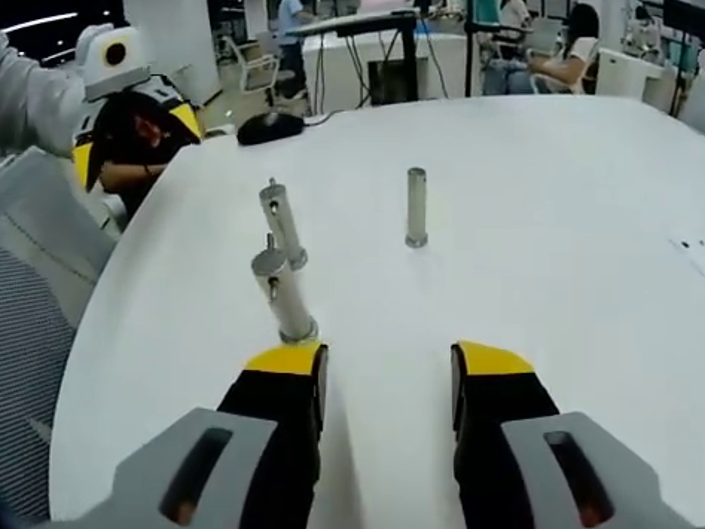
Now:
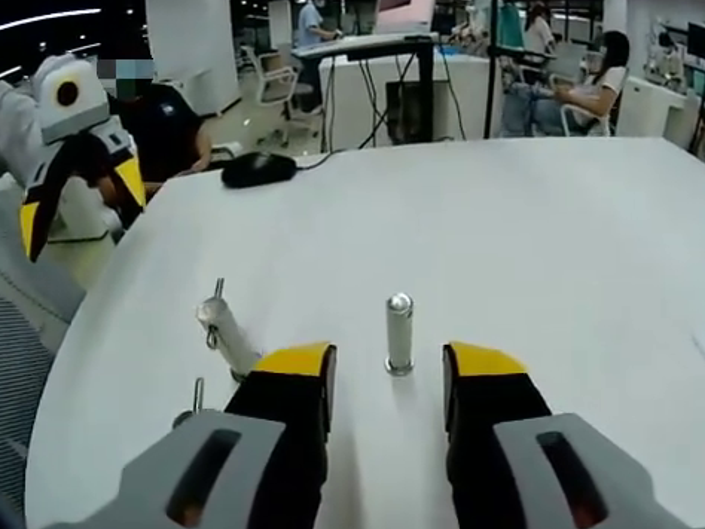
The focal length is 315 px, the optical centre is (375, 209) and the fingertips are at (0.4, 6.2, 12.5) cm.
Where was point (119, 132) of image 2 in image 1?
[164, 88]
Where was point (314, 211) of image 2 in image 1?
[323, 165]
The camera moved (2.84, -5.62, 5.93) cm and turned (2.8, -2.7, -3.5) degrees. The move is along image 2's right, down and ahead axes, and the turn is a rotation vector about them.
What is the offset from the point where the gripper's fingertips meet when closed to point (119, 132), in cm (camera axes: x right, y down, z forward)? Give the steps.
In image 1: (164, 88)
Lens distortion: too large to triangulate
Estimated depth ≈ 19.9 cm
Right of the camera ≈ -22.1 cm
Down from the camera ≈ -6.6 cm
Offset = (right, down, depth) - fingertips = (-22.1, -6.6, 19.9) - (0.4, 6.2, 12.5) = (-22.5, -12.8, 7.4) cm
Between the fingers? no
